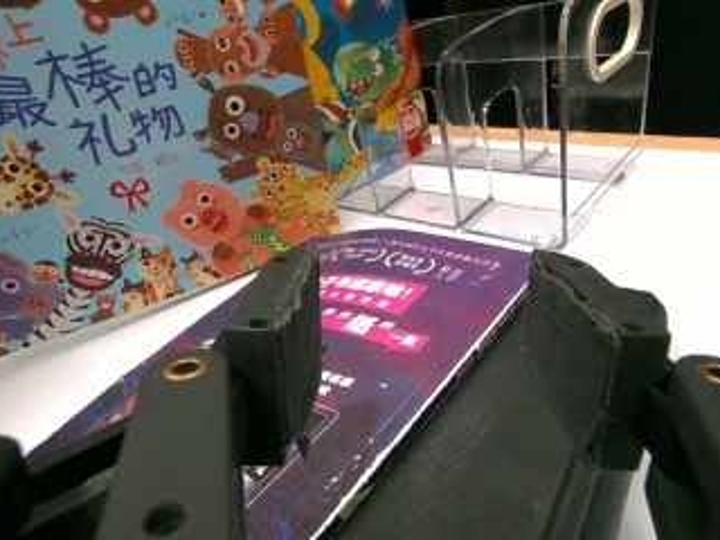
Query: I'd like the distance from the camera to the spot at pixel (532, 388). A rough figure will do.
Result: 18 centimeters.
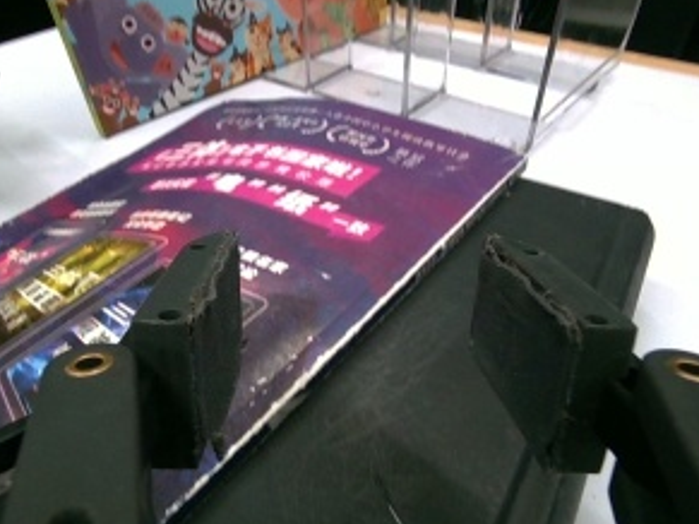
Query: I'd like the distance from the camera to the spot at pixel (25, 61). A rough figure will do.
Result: 43 centimeters.
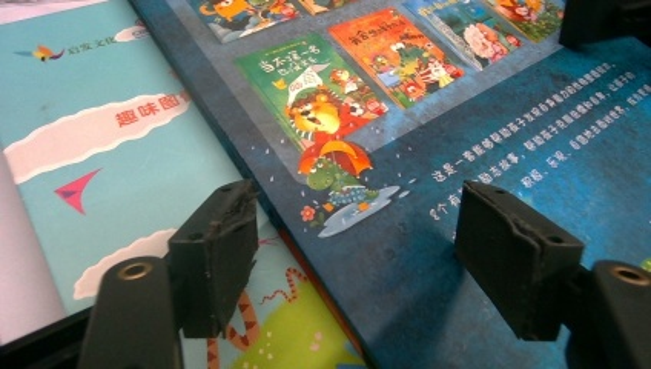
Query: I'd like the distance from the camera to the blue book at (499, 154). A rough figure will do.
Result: 11 centimeters.
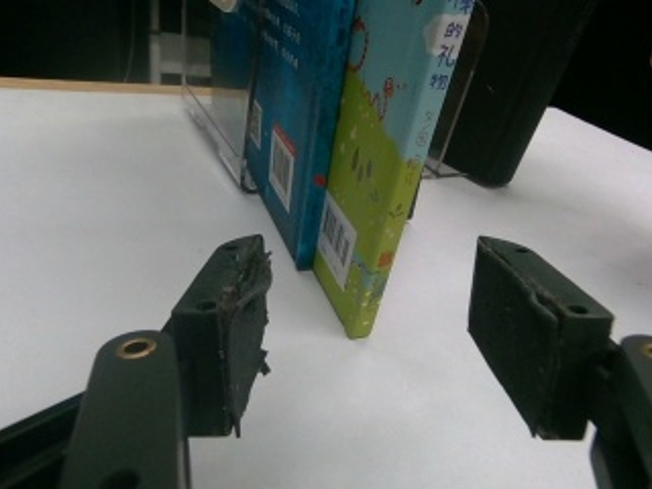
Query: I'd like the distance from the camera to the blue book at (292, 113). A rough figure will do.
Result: 20 centimeters.
